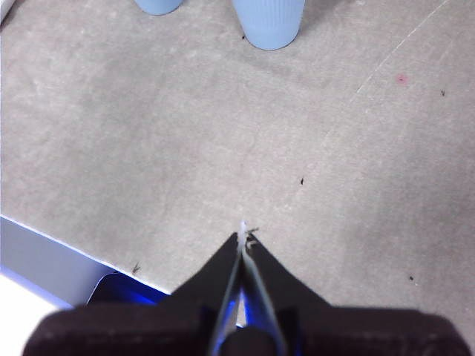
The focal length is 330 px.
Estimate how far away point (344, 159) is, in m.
0.30
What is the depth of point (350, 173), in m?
0.29
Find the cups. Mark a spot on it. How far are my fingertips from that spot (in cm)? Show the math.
Where the fingertips would meet: pixel (243, 241), depth ≈ 13.4 cm
Cups: pixel (269, 22), depth ≈ 28.7 cm
Ahead = object depth − fingertip depth = 28.7 − 13.4 = 15.3 cm
Right of the fingertips ≈ 2.2 cm
Down from the fingertips ≈ -15.8 cm
Distance = √(ahead² + right² + down²) = √(15.3² + 2.2² + (-15.8)²) = 22.1 cm
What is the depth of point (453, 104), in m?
0.29
